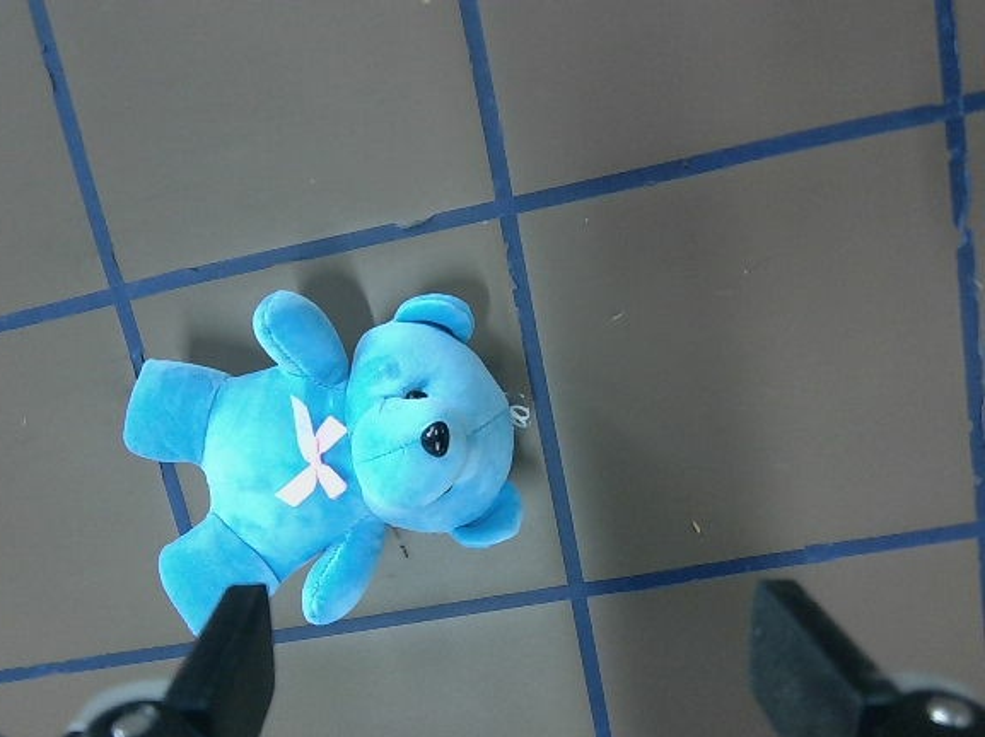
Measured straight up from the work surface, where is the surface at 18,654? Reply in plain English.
Its height is 0.0 cm.
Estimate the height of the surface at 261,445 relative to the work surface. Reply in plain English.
It's 5.6 cm up.
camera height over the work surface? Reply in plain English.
The camera is at 46.0 cm.
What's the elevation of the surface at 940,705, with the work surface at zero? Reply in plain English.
It's 36.0 cm up.
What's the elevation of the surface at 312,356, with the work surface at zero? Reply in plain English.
It's 5.8 cm up.
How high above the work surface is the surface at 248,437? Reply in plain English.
Its height is 5.5 cm.
